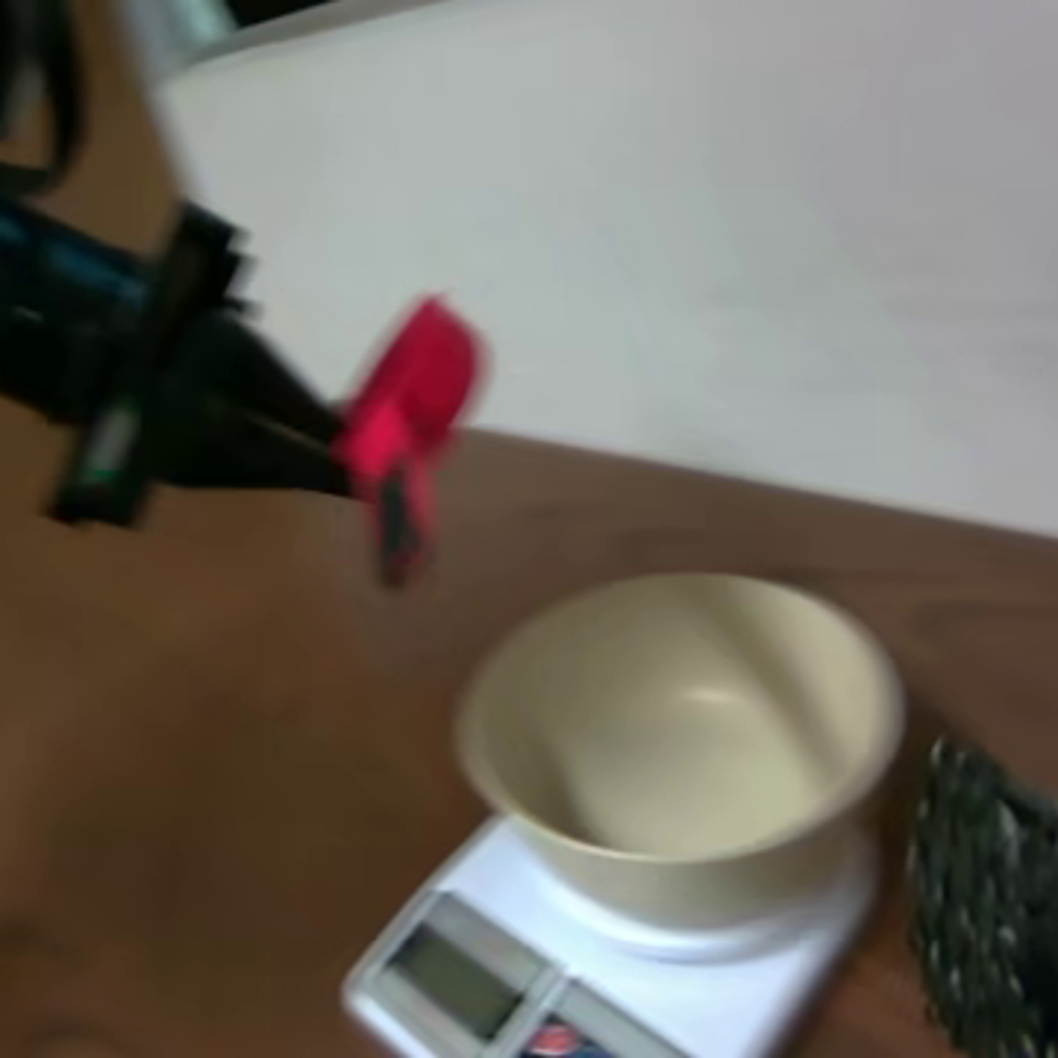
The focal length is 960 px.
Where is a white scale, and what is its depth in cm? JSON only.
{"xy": [504, 971], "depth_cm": 39.4}
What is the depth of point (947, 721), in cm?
46.1
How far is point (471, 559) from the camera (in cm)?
70.1
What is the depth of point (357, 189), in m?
0.853
